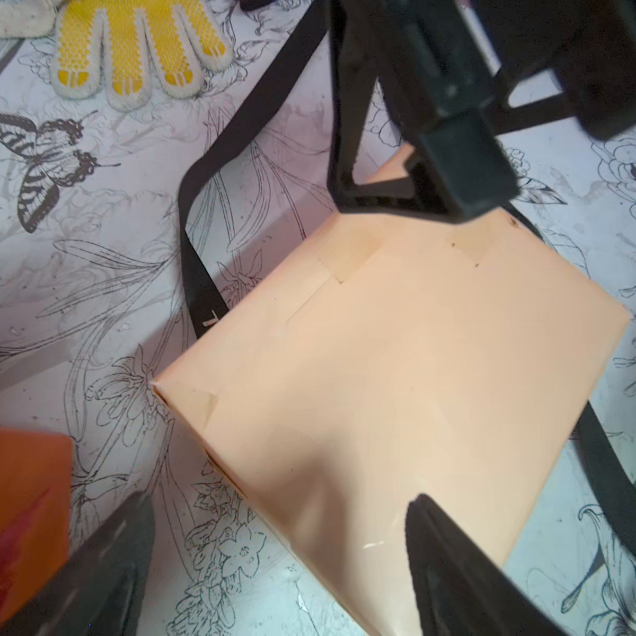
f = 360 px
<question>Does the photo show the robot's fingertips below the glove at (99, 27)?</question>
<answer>yes</answer>
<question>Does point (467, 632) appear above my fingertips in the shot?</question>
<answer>no</answer>
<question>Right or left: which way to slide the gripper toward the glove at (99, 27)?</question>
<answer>left</answer>
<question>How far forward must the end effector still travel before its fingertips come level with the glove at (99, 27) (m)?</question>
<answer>0.252</answer>
